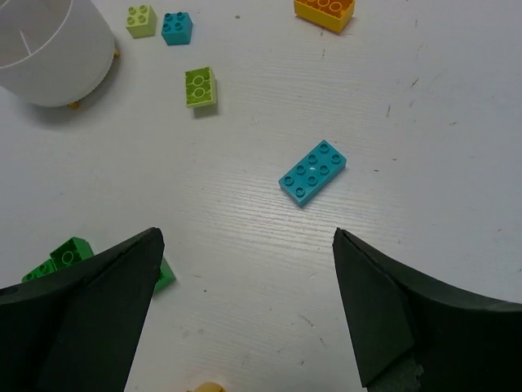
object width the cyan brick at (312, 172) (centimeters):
3.4
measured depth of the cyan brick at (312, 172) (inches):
12.4
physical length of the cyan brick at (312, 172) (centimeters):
6.4
